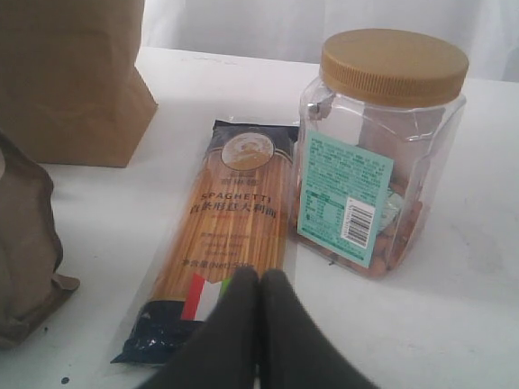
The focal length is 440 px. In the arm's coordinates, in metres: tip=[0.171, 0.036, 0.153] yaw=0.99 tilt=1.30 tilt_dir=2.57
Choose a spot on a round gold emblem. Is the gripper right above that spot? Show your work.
Round gold emblem: at (247, 151)
Where the gripper would land: below the image
Gap right in the image ≈ -0.014 m
Gap up in the image ≈ 0.291 m
Image right, in the arm's axes = (cos(yaw), sin(yaw)) = (cos(0.99), sin(0.99)) = (0.549, 0.836)
Image up, in the arm's axes = (-sin(yaw), cos(yaw)) = (-0.836, 0.549)
Move = gap right * image right + gap up * image up = -0.014 * (0.549, 0.836) + 0.291 * (-0.836, 0.549) = (-0.251, 0.148) m
Target = tip + move = (0.171, 0.036) + (-0.251, 0.148) = (-0.080, 0.184) m
Length of the move = sqrt((-0.251)^2 + 0.148^2) = 0.291 m
Lined up (within 0.02 m)? 0.291 >= 0.02, so no
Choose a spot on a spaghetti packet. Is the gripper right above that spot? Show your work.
Spaghetti packet: at (221, 248)
Where the gripper would land: below the image
Gap right in the image ≈ -0.031 m
Gap up in the image ≈ 0.160 m
Image right, in the arm's axes = (cos(yaw), sin(yaw)) = (cos(0.99), sin(0.99)) = (0.549, 0.836)
Image up, in the arm's axes = (-sin(yaw), cos(yaw)) = (-0.836, 0.549)
Move = gap right * image right + gap up * image up = -0.031 * (0.549, 0.836) + 0.160 * (-0.836, 0.549) = (-0.151, 0.062) m
Target = tip + move = (0.171, 0.036) + (-0.151, 0.062) = (0.020, 0.098) m
Length of the move = sqrt((-0.151)^2 + 0.062^2) = 0.163 m
Lined up (within 0.02 m)? 0.163 >= 0.02, so no
